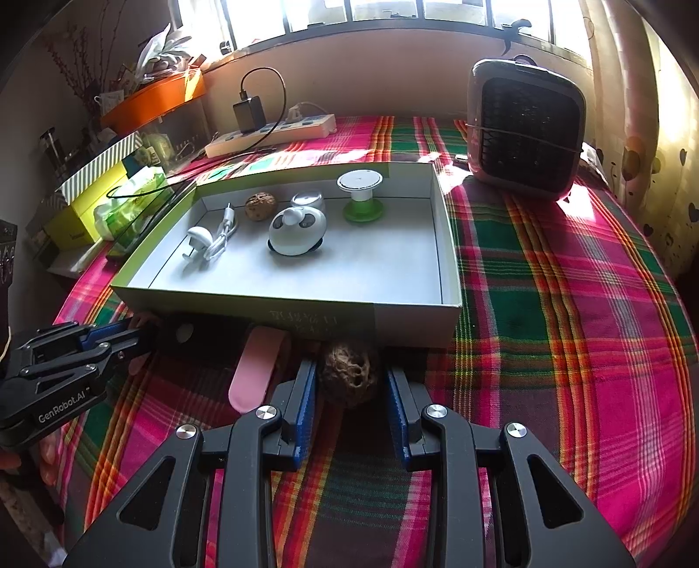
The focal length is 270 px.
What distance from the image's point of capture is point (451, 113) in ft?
1.38

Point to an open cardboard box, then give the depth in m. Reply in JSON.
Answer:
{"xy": [450, 245], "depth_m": 0.128}

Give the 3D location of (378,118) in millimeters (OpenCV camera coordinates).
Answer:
(57, -324, 423)

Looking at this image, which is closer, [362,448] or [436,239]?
[362,448]

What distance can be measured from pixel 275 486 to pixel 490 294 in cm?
15.6

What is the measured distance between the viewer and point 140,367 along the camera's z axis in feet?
0.47

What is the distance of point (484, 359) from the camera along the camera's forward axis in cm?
12.3

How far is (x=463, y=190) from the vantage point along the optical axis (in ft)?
0.74

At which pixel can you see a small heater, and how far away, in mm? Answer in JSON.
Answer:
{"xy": [524, 131], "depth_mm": 162}

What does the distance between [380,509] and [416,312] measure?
0.09 meters

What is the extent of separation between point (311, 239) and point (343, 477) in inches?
5.78

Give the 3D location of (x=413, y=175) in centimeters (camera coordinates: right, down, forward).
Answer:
(5.4, -9.6, 20.2)

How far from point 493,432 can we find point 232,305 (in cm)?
12.7

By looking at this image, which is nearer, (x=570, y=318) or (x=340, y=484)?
(x=340, y=484)

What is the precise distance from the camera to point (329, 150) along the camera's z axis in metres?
0.33

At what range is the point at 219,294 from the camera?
12.3 centimetres

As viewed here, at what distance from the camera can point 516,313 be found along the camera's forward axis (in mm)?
136

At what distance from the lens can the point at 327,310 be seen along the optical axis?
0.384 ft

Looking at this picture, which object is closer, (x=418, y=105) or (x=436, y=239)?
(x=436, y=239)
